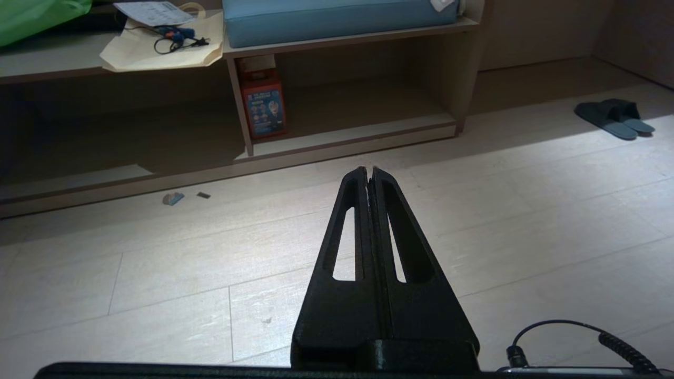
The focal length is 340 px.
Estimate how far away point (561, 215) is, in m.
1.04
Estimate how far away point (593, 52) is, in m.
1.95
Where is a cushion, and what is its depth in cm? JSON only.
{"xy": [263, 21], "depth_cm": 93.3}
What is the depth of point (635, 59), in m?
1.76
